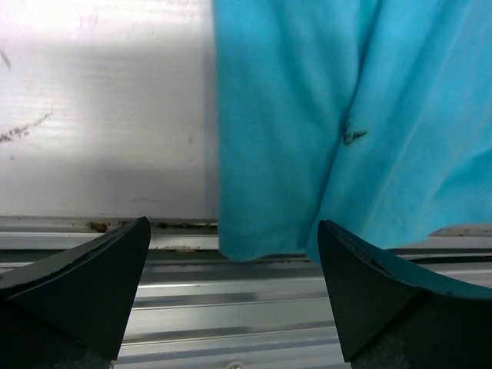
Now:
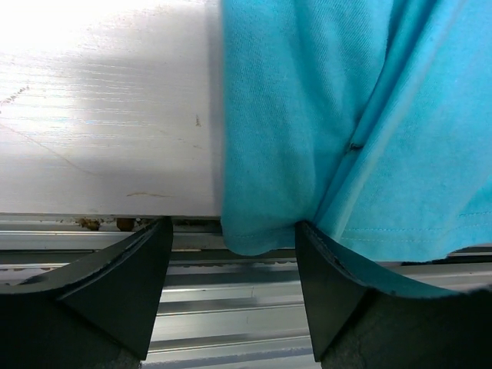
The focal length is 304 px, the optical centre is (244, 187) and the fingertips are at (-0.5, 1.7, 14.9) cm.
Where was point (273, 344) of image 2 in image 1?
[262, 338]
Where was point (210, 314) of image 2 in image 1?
[202, 308]
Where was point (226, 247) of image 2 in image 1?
[220, 246]
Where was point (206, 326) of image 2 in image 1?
[199, 319]
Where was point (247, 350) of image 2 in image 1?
[237, 342]
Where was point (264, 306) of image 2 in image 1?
[255, 301]
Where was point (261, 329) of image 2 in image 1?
[251, 323]
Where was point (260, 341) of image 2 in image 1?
[250, 335]
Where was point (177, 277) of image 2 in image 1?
[173, 274]
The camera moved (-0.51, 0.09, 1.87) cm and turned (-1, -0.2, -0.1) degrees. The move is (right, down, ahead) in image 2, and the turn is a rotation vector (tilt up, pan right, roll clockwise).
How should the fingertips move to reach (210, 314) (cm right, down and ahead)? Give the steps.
Same point in image 1: (202, 308)
Lens distortion: small, but the point shifts too little to triangulate reliably
Depth by eye ~ 16.0 cm
Right of the camera = (x - centre x) * depth / focal length = (210 - 244) * 16.0 / 304 = -1.8 cm
Down from the camera = (y - centre y) * depth / focal length = (314 - 187) * 16.0 / 304 = 6.7 cm
Offset = (right, down, depth) - fingertips = (-1.8, 6.7, 16.0) - (-0.5, 1.7, 14.9) = (-1.3, 5.0, 1.1) cm
Between the fingers? no
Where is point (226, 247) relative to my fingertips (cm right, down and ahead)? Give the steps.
Same point in image 1: (220, 246)
Lens distortion: small
With the camera's turn undone = (220, 246) rotated by (1, 0.2, 0.1) degrees = (221, 240)
Parallax in y = 240 - 247 = -7 px, too small to triangulate
Depth by eye ~ 14.1 cm
Right of the camera = (x - centre x) * depth / focal length = (226 - 244) * 14.1 / 304 = -0.8 cm
Down from the camera = (y - centre y) * depth / focal length = (247 - 187) * 14.1 / 304 = 2.8 cm
Offset = (right, down, depth) - fingertips = (-0.8, 2.8, 14.1) - (-0.5, 1.7, 14.9) = (-0.3, 1.1, -0.8) cm
Between the fingers? yes
